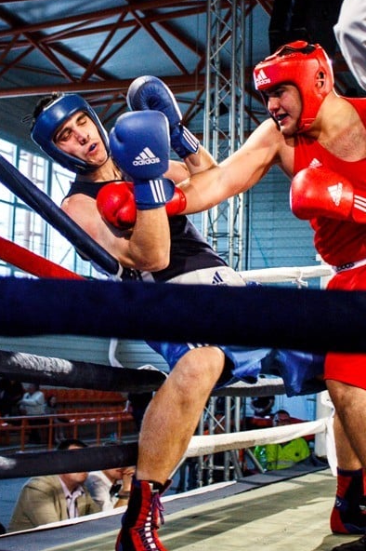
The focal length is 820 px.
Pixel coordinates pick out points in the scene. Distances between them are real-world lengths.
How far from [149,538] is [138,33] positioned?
10785mm

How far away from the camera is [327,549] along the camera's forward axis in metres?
2.31

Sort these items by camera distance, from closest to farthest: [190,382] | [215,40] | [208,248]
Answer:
[190,382]
[208,248]
[215,40]

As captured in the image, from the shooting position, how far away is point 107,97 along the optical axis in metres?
14.1

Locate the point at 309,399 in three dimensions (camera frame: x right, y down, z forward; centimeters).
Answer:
(225, 219, 1476)

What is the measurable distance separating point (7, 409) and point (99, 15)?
17.6ft

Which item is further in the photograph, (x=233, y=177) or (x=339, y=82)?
(x=339, y=82)

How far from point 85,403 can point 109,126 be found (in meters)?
5.15

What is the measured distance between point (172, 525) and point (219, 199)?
105cm

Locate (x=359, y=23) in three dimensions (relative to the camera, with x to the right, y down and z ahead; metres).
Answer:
(0.26, -0.37, 1.20)

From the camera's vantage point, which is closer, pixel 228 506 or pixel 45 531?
pixel 45 531

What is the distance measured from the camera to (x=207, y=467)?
7052mm

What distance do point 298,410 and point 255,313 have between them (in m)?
15.4

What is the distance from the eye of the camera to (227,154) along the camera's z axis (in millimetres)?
8422

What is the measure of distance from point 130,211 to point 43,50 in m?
10.0

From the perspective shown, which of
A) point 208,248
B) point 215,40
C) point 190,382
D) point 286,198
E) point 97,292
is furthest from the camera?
point 286,198

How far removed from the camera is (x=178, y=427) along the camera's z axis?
222 cm

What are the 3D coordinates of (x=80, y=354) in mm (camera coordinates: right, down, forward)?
(-1922, 1463, 15435)

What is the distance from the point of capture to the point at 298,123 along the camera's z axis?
232 cm

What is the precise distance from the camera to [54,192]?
594 inches

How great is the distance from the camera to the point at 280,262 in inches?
621

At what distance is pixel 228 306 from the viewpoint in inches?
29.2

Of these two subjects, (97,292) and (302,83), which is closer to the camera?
(97,292)
